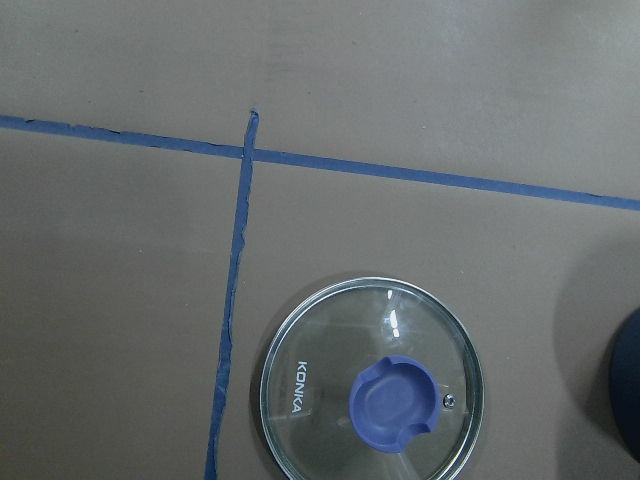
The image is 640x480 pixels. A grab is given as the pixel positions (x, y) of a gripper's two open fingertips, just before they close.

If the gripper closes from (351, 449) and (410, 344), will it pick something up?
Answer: Yes

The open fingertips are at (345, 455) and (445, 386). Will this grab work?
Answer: Yes

